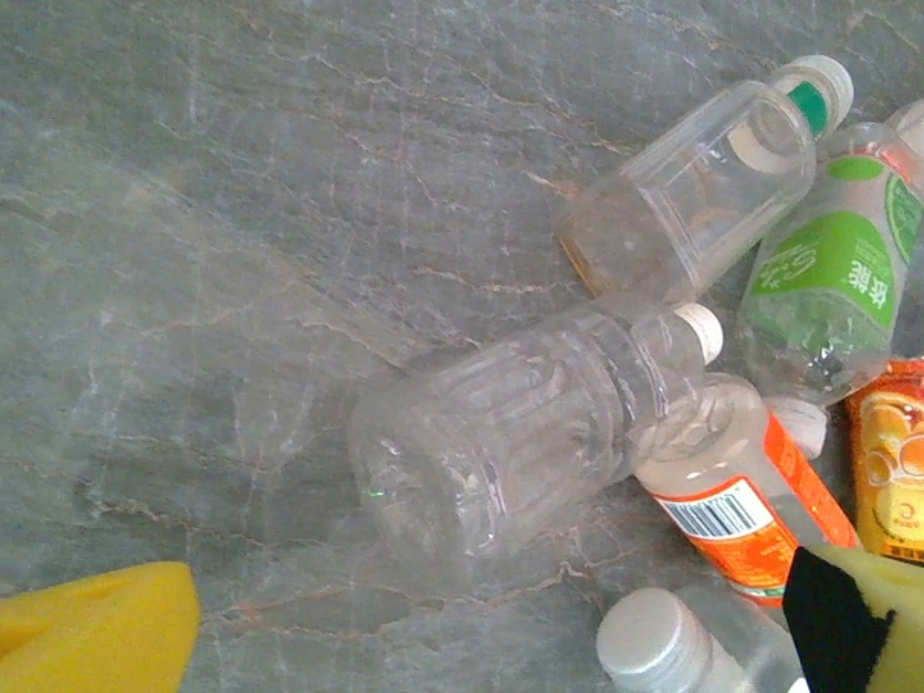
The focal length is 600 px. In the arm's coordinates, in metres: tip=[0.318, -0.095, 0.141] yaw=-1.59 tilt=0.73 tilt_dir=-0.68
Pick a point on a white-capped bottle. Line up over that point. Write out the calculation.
White-capped bottle: pixel (469, 452)
Going straight down, the gripper lands at: (314, 490)
Gap right in the picture ~ 0.025 m
Gap up in the picture ~ 0.015 m
Picture right, in the arm's axes = (cos(yaw), sin(yaw)) = (cos(-1.59), sin(-1.59)) = (-0.019, -1.000)
Picture up, in the arm's axes = (-sin(yaw), cos(yaw)) = (1.000, -0.019)
Move = gap right * picture right + gap up * picture up = 0.025 * (-0.019, -1.000) + 0.015 * (1.000, -0.019) = (0.015, -0.025) m
Goal = tip + move = (0.318, -0.095) + (0.015, -0.025) = (0.333, -0.120) m
Distance to move = sqrt(0.015**2 + (-0.025)**2) = 0.029 m
Lined up to begin with (within 0.02 m)? 0.029 >= 0.02, so no
